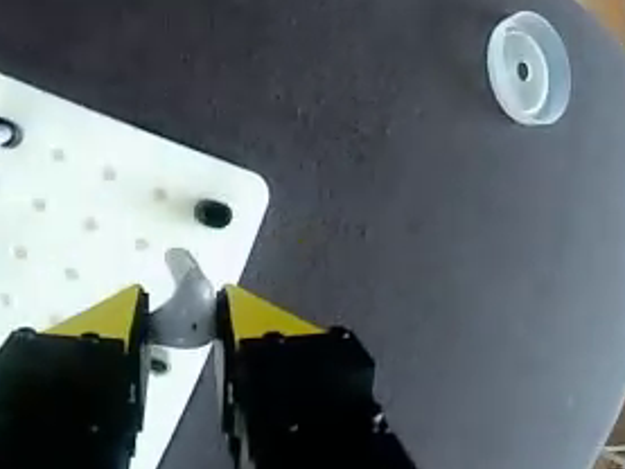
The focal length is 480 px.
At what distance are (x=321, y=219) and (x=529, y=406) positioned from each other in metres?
0.204

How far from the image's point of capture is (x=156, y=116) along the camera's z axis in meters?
0.171

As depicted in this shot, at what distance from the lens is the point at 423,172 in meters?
0.220

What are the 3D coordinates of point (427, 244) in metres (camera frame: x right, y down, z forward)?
(0.055, 0.007, 0.225)

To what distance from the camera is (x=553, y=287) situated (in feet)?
0.885

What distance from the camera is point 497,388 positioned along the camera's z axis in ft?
0.855

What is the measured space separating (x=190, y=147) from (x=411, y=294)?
0.123m

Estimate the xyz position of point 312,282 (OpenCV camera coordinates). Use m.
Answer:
(0.000, 0.021, 0.204)

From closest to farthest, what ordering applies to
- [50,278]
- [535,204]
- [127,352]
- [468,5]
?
[127,352], [50,278], [468,5], [535,204]

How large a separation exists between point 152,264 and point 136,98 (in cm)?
6.4

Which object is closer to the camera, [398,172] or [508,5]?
[398,172]

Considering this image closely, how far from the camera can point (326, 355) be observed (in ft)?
0.305

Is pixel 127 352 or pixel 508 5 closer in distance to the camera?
pixel 127 352

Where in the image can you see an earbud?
(181, 301)

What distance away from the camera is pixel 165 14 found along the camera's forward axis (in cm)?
16.7

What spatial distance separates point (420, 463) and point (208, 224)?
187 millimetres

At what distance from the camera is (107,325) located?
9.1 centimetres

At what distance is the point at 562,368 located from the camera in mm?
287
